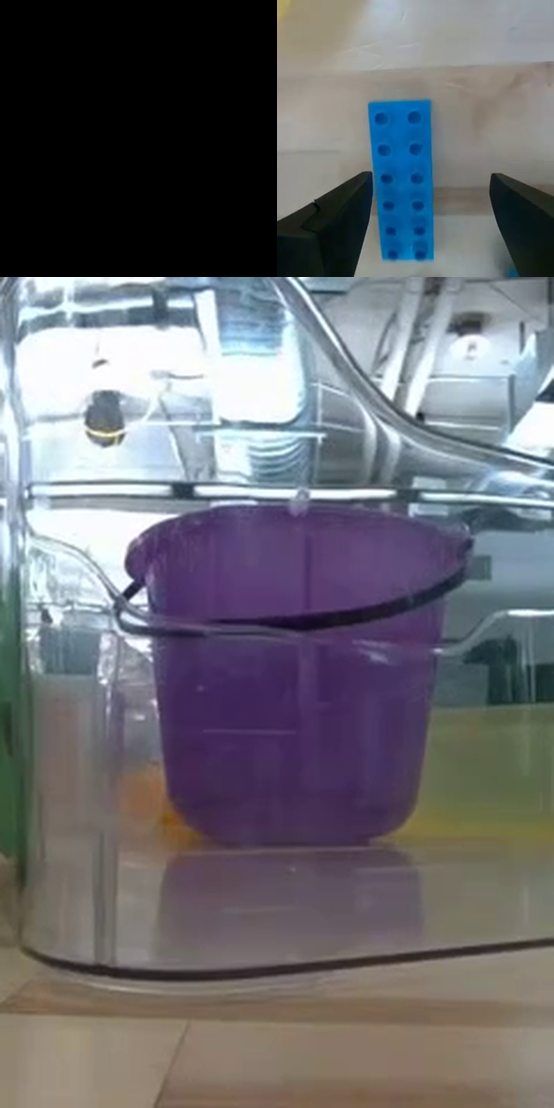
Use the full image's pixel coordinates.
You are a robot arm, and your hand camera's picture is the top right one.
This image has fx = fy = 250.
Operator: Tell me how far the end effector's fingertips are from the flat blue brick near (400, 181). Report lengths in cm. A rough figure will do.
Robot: around 3 cm
